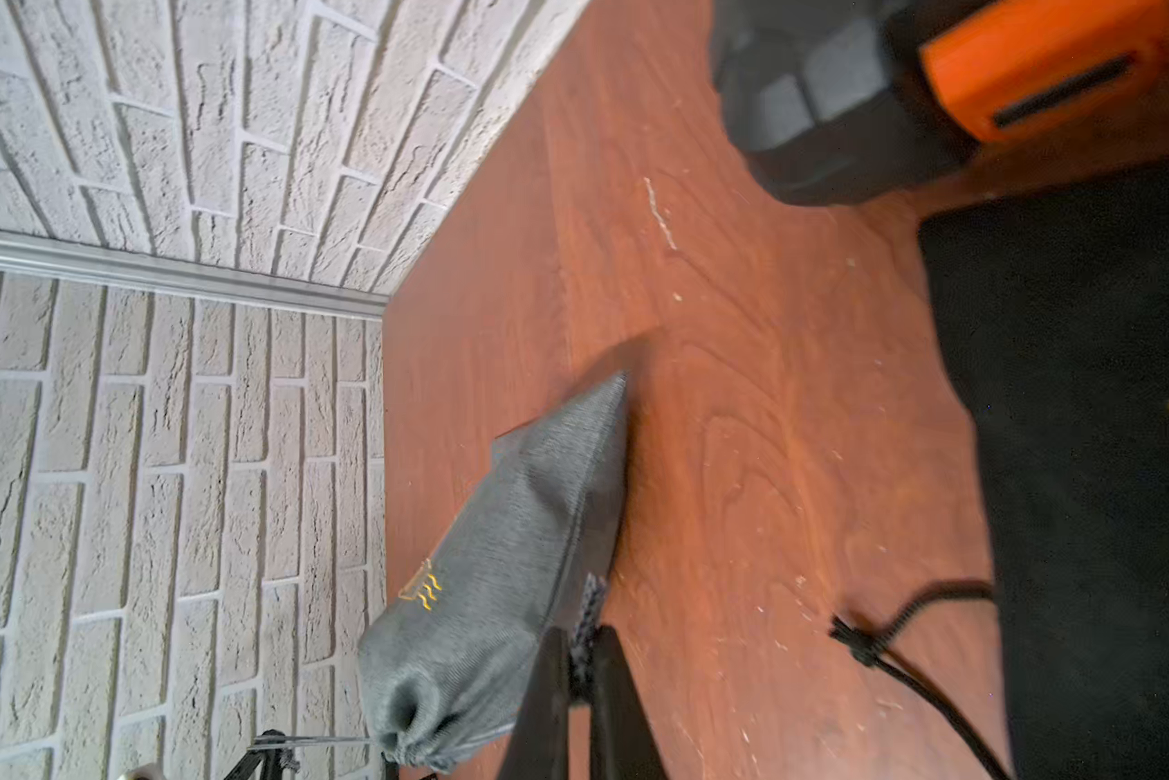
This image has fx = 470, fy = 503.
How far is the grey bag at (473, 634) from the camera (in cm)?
24.7
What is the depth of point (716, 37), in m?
0.140
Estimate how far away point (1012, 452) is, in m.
0.109
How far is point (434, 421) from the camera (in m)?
0.542
